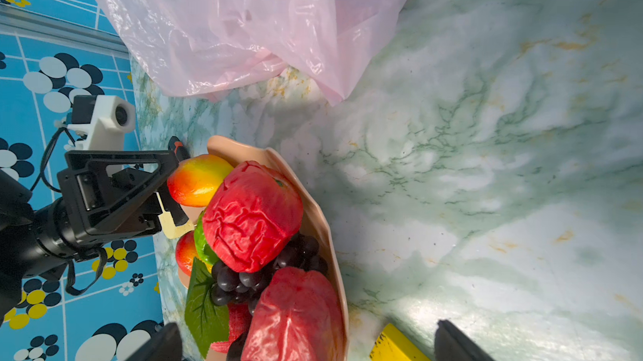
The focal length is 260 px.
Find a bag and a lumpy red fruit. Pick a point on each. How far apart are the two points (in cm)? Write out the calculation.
Bag: pixel (215, 25), depth ≈ 18.2 cm
Lumpy red fruit: pixel (251, 219), depth ≈ 16.9 cm
Gap in the image plane ≈ 13.0 cm
Depth gap = 18.2 − 16.9 = 1.3 cm
Straight-line distance = √(gap in the image plane² + depth gap²) = √(13.0² + 1.3²) = 13.1 cm
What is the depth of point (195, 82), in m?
0.220
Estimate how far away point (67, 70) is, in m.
0.634
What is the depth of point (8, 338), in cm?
53.0
